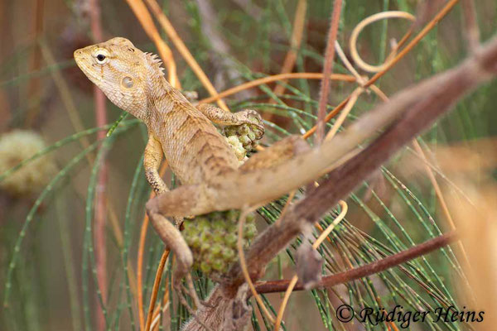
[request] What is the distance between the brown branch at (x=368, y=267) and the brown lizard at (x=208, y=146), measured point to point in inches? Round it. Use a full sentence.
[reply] The vector from the brown branch at (x=368, y=267) to the brown lizard at (x=208, y=146) has a length of 2 inches.
